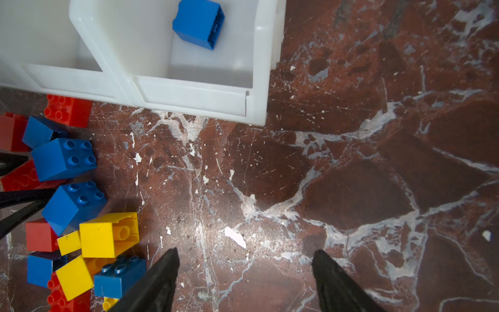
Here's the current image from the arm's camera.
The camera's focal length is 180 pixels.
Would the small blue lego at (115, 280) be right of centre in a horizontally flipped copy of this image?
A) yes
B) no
A
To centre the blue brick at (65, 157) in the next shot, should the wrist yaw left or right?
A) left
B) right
A
